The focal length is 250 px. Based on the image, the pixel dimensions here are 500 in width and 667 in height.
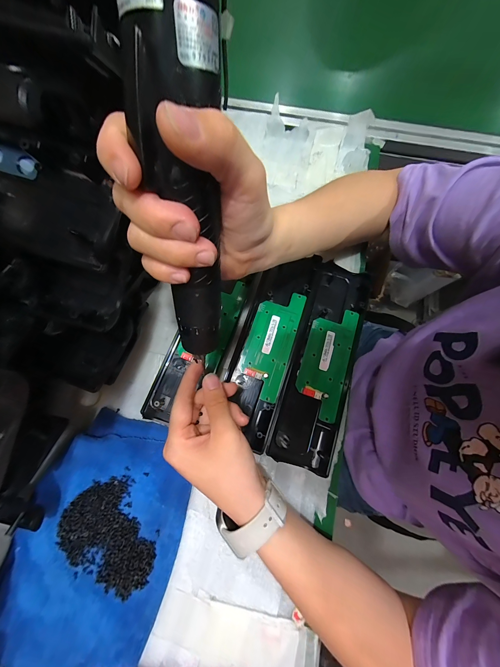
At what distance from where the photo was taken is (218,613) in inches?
9.58

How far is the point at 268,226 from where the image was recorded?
15.9cm

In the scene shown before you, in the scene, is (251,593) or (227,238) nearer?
(227,238)

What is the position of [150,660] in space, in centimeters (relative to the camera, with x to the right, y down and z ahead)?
(-9.6, 31.6, 23.7)

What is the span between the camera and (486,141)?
1.224 feet

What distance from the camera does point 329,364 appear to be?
0.966 feet

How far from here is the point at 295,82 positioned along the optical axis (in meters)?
0.949

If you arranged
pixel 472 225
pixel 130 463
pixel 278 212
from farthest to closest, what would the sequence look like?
1. pixel 130 463
2. pixel 472 225
3. pixel 278 212

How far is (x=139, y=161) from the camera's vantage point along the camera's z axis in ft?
0.363

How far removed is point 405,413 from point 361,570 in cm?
16.1

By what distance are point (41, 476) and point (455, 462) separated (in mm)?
413

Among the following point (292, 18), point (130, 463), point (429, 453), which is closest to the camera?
point (429, 453)

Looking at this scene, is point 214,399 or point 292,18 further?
point 292,18

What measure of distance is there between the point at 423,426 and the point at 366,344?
25.9cm

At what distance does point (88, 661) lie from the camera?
0.233 meters

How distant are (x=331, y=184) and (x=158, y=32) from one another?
209mm

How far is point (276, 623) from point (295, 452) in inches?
6.20

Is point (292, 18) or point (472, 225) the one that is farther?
point (292, 18)

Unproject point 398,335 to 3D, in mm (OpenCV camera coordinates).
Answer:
(258, 3, 427)

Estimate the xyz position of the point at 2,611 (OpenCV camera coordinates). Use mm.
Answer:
(-242, 272, 240)

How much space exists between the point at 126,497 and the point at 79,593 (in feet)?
0.301

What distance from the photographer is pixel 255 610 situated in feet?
0.808

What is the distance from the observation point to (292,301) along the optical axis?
0.311m
